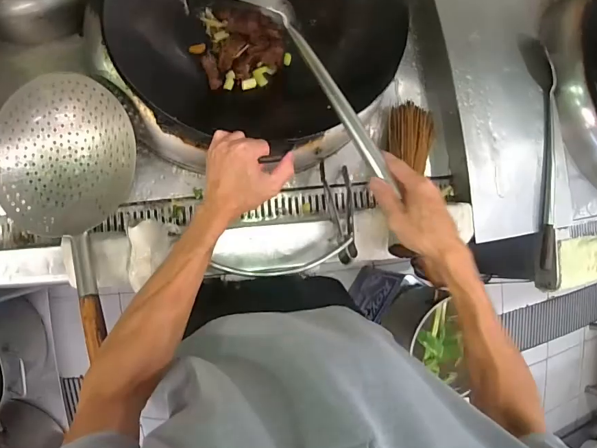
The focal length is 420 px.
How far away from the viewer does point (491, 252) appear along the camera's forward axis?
975 millimetres

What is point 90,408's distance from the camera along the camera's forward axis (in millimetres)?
308

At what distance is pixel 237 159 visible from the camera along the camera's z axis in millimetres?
474

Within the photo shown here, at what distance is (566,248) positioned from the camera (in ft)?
2.516

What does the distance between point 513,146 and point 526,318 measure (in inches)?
48.58

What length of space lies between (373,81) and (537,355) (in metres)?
1.630

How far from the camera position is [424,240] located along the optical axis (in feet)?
1.374

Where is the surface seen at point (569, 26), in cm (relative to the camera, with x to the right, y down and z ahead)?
(64.6, -44.3, 75.2)

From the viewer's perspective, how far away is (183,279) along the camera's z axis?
42.9 centimetres

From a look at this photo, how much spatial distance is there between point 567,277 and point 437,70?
0.521 metres

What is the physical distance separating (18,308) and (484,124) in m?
1.143

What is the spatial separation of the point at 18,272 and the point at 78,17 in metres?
0.445

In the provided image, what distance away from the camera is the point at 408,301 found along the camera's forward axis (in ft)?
3.662

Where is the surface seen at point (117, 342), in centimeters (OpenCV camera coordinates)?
(-16.9, 11.4, 36.2)

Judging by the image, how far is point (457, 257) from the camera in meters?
0.407

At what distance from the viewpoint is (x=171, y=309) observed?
0.409m

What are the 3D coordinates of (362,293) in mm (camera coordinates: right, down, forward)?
(200, 215, 1284)
